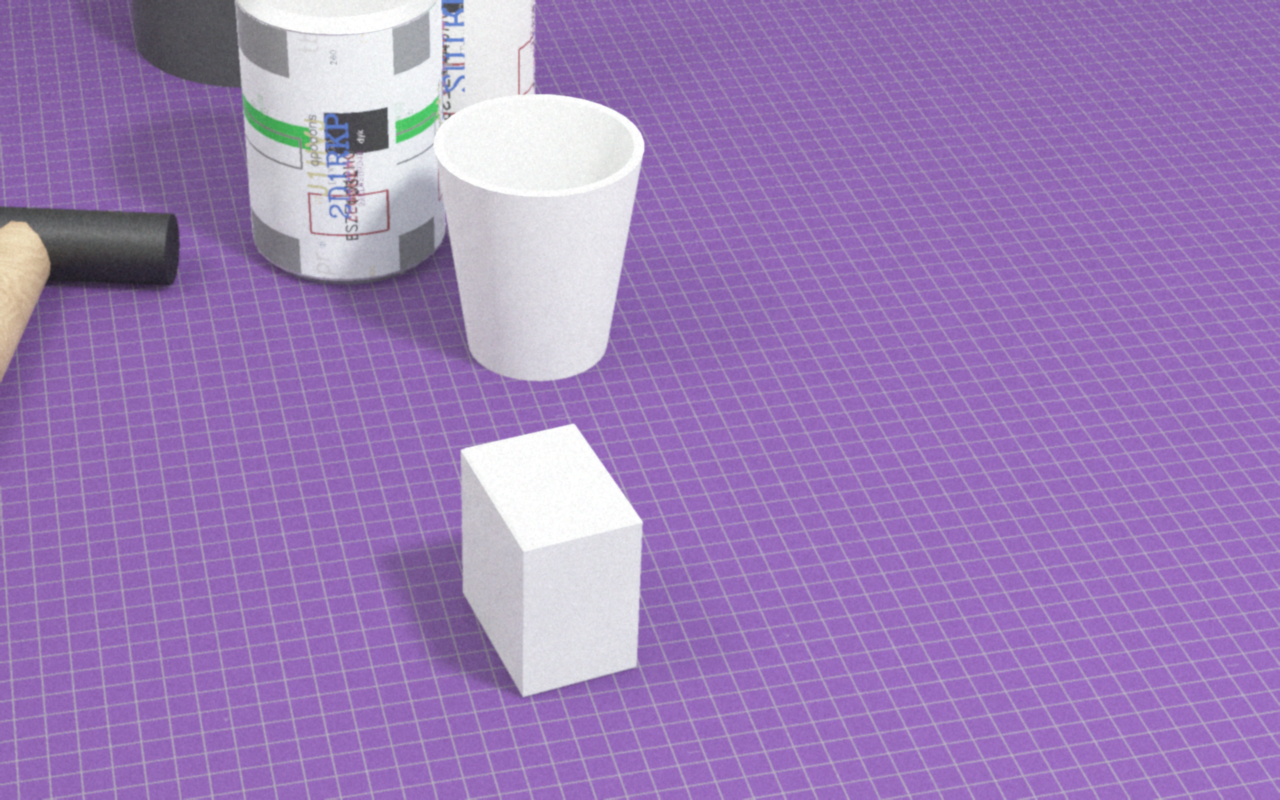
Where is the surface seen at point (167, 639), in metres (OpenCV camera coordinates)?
(-0.144, 0.073, 0.707)

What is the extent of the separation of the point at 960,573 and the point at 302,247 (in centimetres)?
28.1

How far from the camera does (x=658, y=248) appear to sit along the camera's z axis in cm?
90.4

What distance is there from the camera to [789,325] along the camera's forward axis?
0.862 m

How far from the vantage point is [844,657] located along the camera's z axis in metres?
0.711

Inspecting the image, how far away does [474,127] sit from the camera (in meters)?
0.822

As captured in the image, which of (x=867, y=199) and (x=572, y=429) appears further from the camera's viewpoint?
(x=867, y=199)

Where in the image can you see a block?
[550, 558]

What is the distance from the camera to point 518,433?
0.801 meters

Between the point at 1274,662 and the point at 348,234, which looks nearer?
the point at 1274,662

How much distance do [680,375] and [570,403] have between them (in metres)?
0.043

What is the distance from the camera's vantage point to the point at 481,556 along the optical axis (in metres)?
0.700

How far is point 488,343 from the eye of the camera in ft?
2.701

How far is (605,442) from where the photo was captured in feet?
2.619

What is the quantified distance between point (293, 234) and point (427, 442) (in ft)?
0.382

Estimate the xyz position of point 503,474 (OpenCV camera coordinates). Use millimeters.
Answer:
(-40, 22, 686)

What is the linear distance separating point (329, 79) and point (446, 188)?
0.067m

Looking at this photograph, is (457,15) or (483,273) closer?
(483,273)
